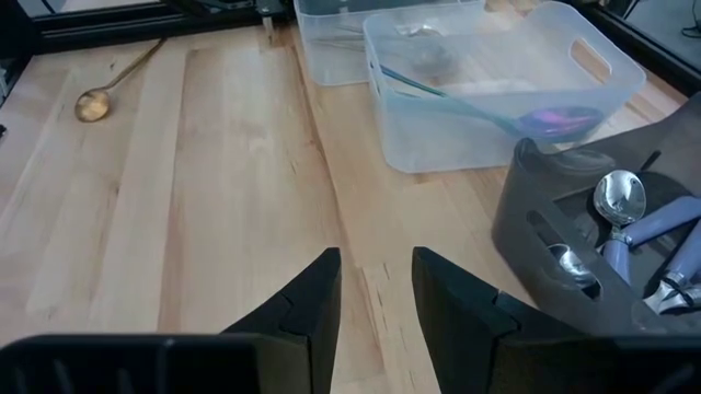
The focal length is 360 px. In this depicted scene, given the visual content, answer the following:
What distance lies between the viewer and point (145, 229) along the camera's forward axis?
28.3 cm

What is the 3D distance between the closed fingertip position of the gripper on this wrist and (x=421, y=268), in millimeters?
16

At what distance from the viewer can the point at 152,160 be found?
1.086 ft

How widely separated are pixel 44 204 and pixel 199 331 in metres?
0.195

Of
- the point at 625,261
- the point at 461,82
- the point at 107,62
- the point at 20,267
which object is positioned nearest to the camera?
the point at 625,261

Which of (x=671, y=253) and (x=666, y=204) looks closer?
(x=671, y=253)

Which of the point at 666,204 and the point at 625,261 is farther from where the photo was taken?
the point at 666,204

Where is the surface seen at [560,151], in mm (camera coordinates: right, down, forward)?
(150, -33, 250)

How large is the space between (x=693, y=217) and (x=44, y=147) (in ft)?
1.877

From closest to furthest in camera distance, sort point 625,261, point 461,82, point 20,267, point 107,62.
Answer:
point 625,261
point 20,267
point 461,82
point 107,62

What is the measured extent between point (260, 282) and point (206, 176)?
12.1cm

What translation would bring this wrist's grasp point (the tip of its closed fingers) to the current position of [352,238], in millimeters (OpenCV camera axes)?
(-8, 12, 165)

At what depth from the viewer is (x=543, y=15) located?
0.350 m

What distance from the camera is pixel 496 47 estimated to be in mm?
405

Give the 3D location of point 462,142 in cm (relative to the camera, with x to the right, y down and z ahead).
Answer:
(9.4, -4.6, 29.0)

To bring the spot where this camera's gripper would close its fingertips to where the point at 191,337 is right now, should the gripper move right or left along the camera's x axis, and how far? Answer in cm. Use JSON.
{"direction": "left", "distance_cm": 2.6}

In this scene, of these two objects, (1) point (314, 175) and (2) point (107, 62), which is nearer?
(1) point (314, 175)

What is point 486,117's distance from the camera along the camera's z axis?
0.885 ft

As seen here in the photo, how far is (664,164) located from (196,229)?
1.277 ft

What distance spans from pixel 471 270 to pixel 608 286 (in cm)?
9.4

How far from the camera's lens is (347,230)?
279mm

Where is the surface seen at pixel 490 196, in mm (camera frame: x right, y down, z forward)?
(119, -2, 297)

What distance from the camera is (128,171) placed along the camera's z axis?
0.323 m

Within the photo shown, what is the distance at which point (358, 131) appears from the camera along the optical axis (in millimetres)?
350

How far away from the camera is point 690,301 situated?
229mm

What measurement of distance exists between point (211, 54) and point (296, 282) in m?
0.447

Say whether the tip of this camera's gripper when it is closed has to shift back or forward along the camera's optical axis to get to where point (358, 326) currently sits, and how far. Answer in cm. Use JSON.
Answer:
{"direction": "forward", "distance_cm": 12.3}
